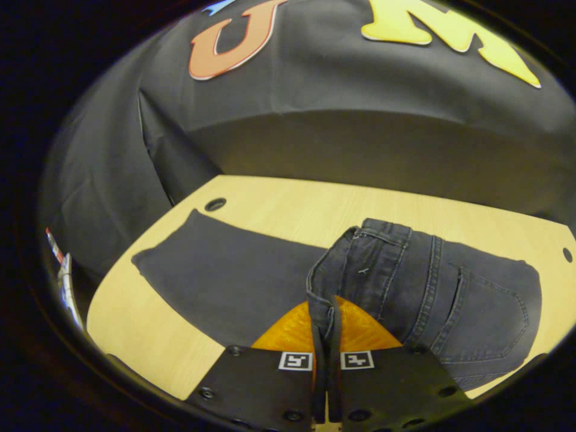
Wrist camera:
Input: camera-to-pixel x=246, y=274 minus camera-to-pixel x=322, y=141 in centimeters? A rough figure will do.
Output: -11 cm
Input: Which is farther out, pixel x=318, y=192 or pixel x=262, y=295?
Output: pixel x=318, y=192
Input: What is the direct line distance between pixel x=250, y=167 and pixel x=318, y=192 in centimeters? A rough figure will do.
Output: 22 cm
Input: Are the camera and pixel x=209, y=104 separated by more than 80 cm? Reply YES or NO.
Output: NO
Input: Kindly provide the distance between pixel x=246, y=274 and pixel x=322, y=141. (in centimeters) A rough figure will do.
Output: 31 cm
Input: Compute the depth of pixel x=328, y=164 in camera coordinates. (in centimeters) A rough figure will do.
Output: 41 cm
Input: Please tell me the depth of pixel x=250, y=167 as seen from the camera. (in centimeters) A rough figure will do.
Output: 51 cm
